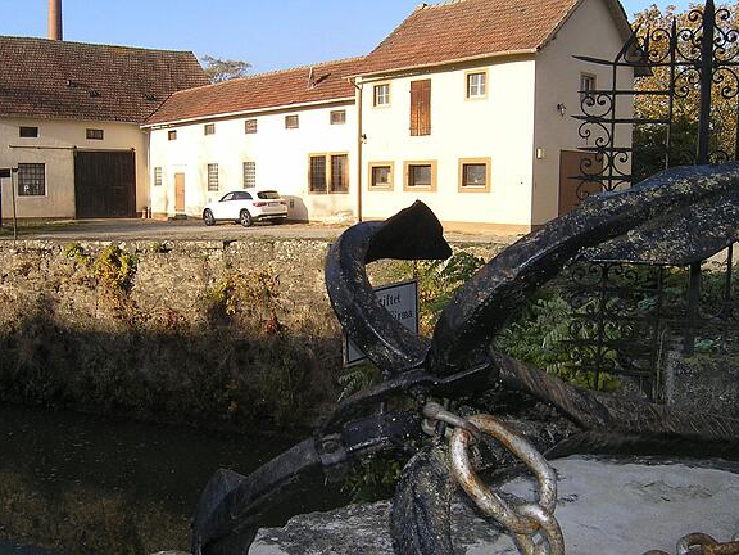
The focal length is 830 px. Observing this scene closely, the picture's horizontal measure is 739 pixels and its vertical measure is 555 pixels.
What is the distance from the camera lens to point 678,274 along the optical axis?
852 centimetres

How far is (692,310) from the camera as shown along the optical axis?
5.33 metres

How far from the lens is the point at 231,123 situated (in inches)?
1135

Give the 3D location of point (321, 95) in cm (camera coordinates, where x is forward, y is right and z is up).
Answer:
(2564, -149, 561)

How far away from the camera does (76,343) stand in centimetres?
1382

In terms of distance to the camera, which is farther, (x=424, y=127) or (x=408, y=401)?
(x=424, y=127)

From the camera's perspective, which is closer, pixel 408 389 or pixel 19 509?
pixel 408 389

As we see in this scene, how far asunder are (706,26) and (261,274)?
8.05 metres

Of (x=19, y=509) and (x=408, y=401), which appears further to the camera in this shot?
(x=19, y=509)

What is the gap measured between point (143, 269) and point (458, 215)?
11153mm

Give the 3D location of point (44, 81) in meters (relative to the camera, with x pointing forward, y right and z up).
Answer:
(31.96, -12.76, 7.68)

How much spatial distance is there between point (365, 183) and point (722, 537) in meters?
21.5

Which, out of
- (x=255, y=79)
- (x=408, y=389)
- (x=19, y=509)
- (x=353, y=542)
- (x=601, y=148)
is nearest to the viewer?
(x=408, y=389)

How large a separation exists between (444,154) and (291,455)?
2112cm

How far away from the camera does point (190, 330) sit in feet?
42.0

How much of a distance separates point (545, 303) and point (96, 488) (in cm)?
681

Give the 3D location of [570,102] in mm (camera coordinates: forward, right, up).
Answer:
(21922, 5196, 4544)

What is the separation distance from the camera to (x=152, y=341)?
13138 mm

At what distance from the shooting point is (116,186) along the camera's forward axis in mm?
31881

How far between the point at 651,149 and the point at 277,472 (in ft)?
17.0

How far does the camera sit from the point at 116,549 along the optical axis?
31.0 ft

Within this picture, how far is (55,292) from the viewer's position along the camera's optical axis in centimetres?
1393

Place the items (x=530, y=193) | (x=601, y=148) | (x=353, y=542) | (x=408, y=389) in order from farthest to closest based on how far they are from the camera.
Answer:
(x=530, y=193) > (x=601, y=148) > (x=353, y=542) > (x=408, y=389)
